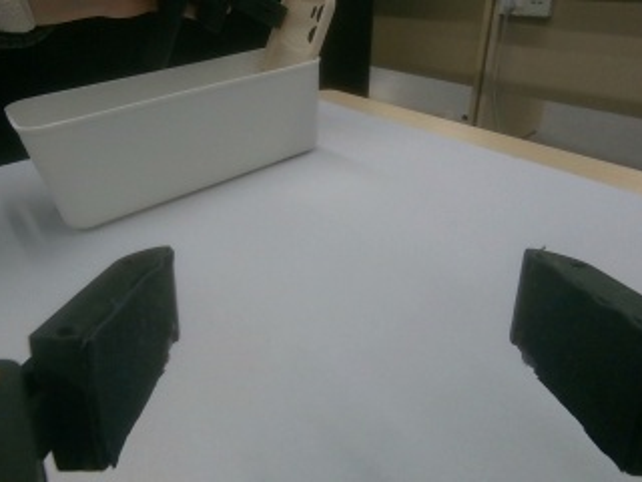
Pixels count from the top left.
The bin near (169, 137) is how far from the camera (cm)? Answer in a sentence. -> The z-distance from the camera to the bin near (169, 137) is 36.6 cm.
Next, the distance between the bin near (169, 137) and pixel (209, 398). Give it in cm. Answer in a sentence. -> The Euclidean distance from the bin near (169, 137) to pixel (209, 398) measures 23.0 cm.
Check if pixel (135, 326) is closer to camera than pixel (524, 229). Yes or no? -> yes
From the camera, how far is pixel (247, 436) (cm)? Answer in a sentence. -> Pixel (247, 436) lies at roughly 21.3 cm from the camera.
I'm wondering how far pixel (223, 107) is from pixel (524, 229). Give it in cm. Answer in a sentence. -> As the crow flies, pixel (524, 229) to pixel (223, 107) is 27.7 cm.
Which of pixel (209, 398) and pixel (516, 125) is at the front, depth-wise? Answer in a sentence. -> Of pixel (209, 398) and pixel (516, 125), the shallower in depth is pixel (209, 398).
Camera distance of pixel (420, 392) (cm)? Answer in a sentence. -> The depth of pixel (420, 392) is 23.4 cm.
